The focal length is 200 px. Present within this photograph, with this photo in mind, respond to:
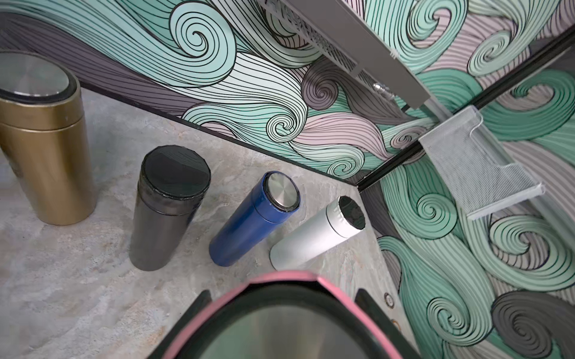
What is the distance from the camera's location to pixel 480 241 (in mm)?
576

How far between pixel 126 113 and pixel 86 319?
1.244ft

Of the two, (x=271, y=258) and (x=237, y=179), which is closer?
(x=271, y=258)

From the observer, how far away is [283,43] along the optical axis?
461 mm

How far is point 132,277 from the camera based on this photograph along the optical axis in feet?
1.028

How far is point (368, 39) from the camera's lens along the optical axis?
31.8cm

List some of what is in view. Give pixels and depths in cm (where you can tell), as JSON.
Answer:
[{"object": "black thermos", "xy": [168, 215], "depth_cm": 20.3}, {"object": "gold thermos", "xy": [42, 149]}]

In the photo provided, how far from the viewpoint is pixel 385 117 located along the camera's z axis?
0.666 metres

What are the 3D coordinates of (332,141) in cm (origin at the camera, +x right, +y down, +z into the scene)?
(17.4, -14.1, 72.1)

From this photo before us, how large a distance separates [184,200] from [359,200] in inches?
29.85

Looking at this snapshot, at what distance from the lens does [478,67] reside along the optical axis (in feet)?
1.817

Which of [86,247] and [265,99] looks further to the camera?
[265,99]

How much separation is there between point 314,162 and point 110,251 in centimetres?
63.9

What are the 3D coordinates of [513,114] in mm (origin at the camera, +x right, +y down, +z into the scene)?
(649, -183, 567)

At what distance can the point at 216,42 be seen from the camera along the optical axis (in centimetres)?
44.3

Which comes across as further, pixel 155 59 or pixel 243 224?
pixel 155 59

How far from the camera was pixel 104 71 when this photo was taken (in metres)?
0.448

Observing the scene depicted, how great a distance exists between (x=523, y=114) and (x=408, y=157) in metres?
0.299
